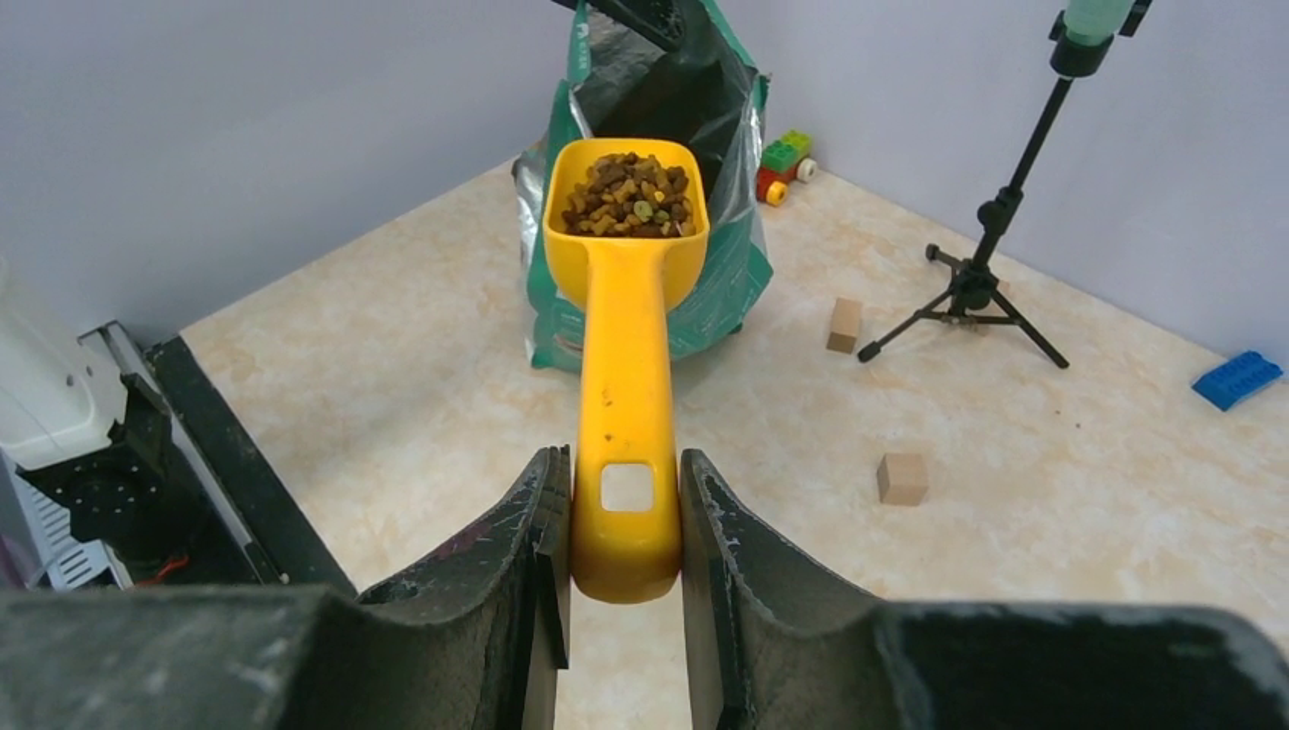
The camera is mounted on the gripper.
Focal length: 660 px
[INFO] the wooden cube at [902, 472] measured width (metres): 0.04
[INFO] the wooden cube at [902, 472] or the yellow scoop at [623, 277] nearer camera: yellow scoop
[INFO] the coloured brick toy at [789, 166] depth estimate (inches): 31
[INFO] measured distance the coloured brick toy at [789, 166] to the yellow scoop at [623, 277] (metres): 0.67
